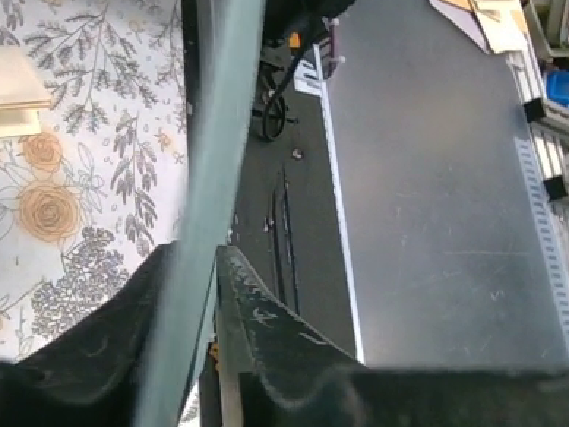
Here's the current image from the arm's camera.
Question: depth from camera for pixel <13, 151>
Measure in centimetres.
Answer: 37.8

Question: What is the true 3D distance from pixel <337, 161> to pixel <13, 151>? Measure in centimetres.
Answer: 29.8

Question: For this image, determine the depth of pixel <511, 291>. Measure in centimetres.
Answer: 71.3

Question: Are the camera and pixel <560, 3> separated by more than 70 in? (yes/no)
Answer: yes

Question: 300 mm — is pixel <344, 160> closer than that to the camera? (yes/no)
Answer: no

